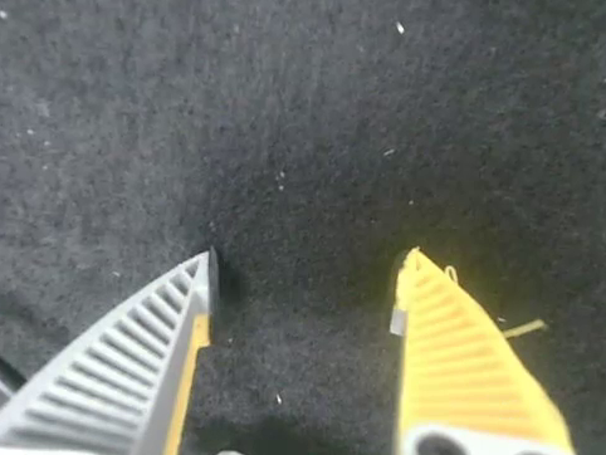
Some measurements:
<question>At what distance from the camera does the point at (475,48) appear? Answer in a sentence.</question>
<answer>It's about 11.6 centimeters away.</answer>
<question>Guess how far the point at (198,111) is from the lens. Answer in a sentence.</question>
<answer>It's roughly 11.7 centimeters from the lens.</answer>
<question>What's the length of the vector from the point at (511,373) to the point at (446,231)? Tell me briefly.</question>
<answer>Estimated: 4.7 centimeters.</answer>
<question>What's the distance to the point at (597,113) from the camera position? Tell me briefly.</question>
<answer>Looks like 12.3 centimeters.</answer>
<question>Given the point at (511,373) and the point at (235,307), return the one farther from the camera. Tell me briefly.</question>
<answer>The point at (235,307), by depth.</answer>
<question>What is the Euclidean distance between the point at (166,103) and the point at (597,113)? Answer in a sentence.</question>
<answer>I get 9.1 centimeters.</answer>
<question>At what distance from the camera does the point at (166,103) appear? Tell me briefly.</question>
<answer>11.6 centimeters.</answer>
